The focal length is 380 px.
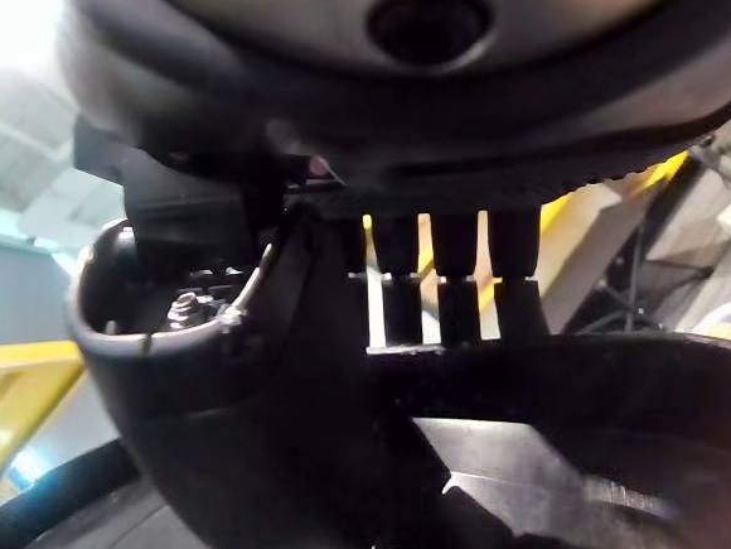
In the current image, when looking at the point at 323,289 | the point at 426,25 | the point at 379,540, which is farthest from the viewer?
the point at 379,540

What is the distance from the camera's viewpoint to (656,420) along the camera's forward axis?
0.329 feet

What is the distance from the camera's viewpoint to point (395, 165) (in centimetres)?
6.0

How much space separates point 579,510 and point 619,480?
0.01 metres

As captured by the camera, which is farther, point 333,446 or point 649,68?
point 333,446

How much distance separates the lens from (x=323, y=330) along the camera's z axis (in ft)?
0.22

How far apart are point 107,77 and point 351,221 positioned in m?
0.06

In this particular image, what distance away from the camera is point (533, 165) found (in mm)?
62

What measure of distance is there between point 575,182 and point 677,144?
16 millimetres

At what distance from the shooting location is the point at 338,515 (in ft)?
0.23

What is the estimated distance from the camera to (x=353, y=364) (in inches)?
2.93

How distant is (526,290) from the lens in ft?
0.37

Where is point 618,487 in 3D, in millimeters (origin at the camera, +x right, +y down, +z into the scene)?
(68, 57, 99)

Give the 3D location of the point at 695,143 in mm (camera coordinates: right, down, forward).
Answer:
(58, -23, 63)

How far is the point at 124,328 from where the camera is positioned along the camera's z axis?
5.7 centimetres

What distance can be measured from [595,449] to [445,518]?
0.05 metres

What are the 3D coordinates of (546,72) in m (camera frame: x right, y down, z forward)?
(0.023, -0.026, 0.048)

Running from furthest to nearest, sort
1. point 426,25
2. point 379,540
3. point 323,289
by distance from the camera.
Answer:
point 379,540 > point 323,289 > point 426,25

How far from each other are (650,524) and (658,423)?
0.083ft

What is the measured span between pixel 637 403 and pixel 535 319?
3.4 cm

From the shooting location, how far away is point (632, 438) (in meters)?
0.10

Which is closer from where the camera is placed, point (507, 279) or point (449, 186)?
point (449, 186)
